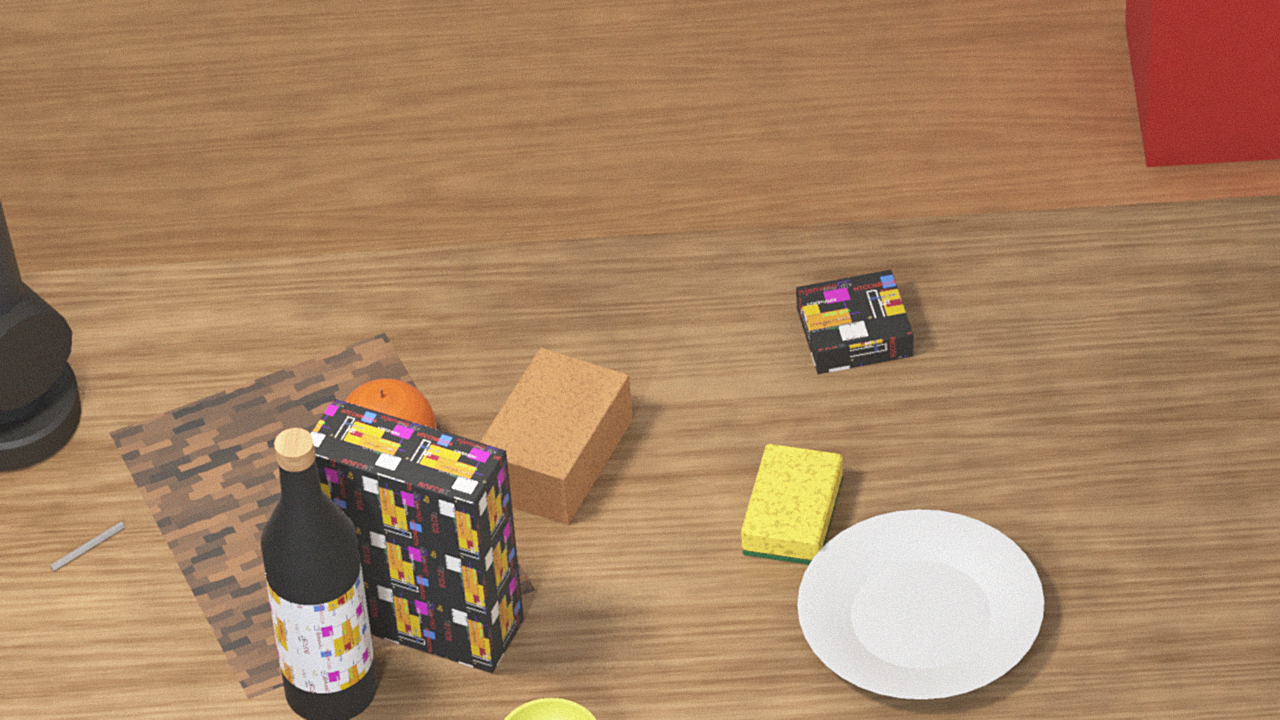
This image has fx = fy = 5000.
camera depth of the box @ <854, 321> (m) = 4.3
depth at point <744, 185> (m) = 5.7
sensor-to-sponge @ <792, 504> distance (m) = 4.1
